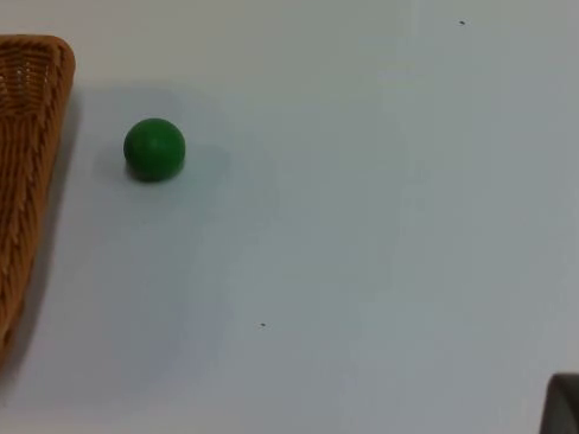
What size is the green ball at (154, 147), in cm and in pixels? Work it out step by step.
True span: about 4.5 cm
Edges: (154, 119), (154, 180)
Apparent span = 180 - 119 = 61 px
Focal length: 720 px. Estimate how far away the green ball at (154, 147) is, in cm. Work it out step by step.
Distance from the camera = focal length * true span / apparent span = 720 * 4.5 / 61 = 53.1 cm
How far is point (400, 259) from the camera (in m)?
0.491
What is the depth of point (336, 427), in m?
0.411
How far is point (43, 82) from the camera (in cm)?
57.7
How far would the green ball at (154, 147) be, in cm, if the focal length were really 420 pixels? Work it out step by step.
Distance from the camera = focal length * true span / apparent span = 420 * 4.5 / 61 = 31.0 cm
